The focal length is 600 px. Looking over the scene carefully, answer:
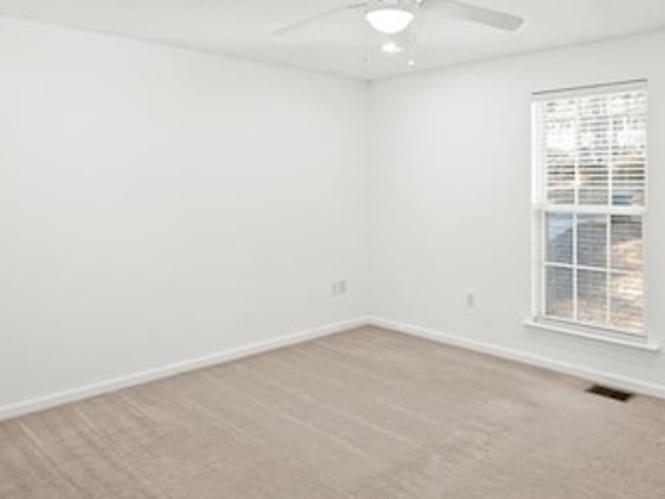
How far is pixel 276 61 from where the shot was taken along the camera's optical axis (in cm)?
490

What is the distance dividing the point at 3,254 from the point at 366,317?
125 inches

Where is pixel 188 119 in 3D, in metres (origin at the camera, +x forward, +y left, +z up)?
(4.59, 1.06, 1.00)

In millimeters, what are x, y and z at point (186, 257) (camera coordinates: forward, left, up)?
(4697, 1068, -33)

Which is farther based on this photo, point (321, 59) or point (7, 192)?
point (321, 59)

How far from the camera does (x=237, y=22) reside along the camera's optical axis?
3703mm

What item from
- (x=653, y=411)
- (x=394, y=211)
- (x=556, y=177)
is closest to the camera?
(x=653, y=411)

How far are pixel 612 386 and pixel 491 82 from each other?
2468 mm

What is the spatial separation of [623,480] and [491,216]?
2393 millimetres

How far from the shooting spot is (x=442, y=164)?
511 cm

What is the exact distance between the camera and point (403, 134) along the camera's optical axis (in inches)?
213

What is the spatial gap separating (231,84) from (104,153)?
44.3 inches

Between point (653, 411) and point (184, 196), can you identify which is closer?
point (653, 411)

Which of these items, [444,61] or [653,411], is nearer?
[653,411]

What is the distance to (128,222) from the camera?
439cm

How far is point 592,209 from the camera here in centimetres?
414

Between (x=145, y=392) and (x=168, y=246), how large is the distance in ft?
3.35

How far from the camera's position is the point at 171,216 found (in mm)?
4592

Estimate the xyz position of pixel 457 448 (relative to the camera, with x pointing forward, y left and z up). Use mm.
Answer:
(3257, -685, -1052)

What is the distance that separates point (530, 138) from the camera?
4.42 metres

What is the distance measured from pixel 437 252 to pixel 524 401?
5.63 ft

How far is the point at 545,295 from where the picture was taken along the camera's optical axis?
14.9 ft

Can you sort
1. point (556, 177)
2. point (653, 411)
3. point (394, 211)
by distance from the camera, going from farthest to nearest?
point (394, 211) > point (556, 177) > point (653, 411)
